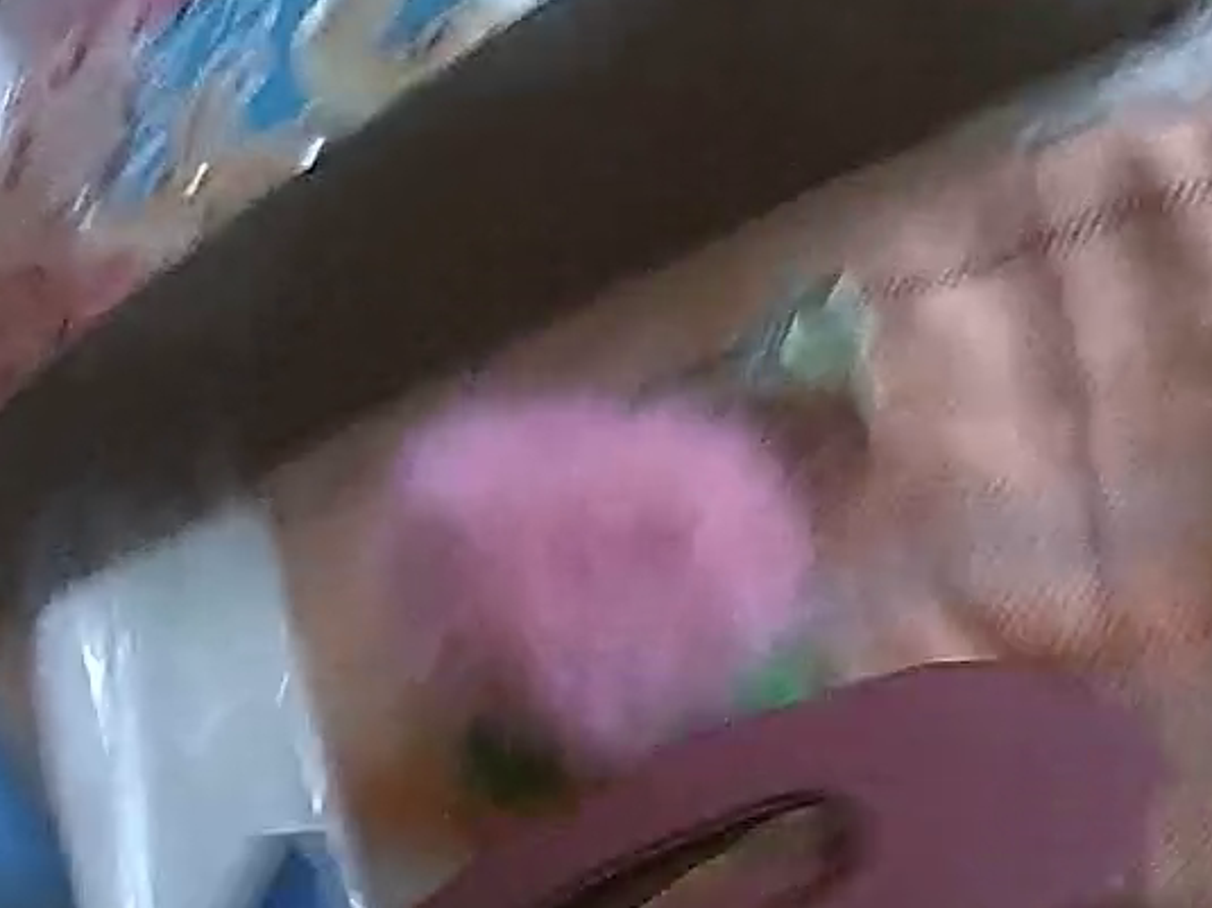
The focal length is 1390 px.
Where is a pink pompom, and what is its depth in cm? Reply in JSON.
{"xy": [596, 569], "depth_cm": 11.9}
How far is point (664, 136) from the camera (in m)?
0.145
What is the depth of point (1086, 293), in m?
0.124
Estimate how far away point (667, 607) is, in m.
0.119
